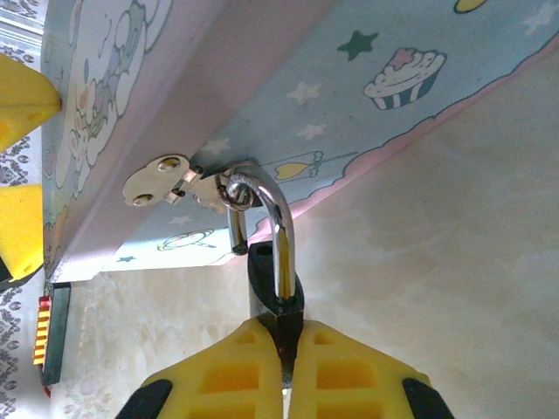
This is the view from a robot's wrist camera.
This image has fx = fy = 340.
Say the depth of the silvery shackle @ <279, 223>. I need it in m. 0.078m
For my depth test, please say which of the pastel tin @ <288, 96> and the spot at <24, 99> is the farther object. The spot at <24, 99>
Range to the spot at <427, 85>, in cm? 7.3cm
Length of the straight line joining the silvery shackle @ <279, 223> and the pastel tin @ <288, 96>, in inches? 1.1in
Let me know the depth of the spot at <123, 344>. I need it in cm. 27.9cm
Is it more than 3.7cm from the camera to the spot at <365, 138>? Yes
